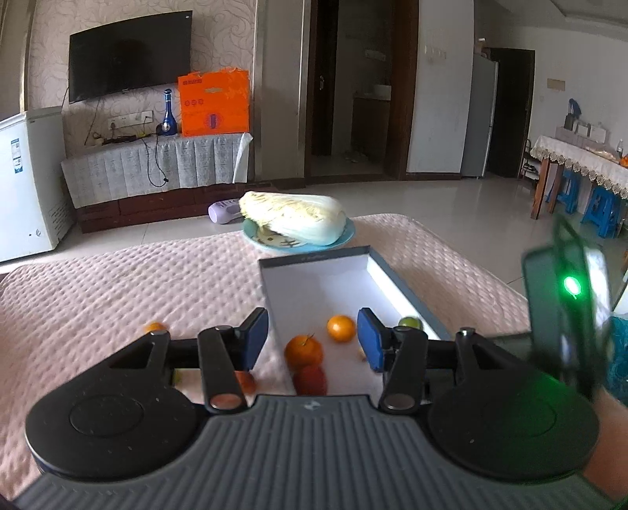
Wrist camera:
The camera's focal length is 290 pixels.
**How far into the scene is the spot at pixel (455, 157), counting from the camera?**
About 110.9 in from the camera.

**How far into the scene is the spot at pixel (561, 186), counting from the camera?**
About 92.7 in from the camera.

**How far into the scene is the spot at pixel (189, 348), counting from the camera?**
About 3.5 in from the camera.

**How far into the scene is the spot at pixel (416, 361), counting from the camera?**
About 3.1 in from the camera.

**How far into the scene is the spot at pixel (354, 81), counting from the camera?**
About 125.5 in from the camera.

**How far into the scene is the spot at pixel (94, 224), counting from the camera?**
About 59.0 in from the camera.

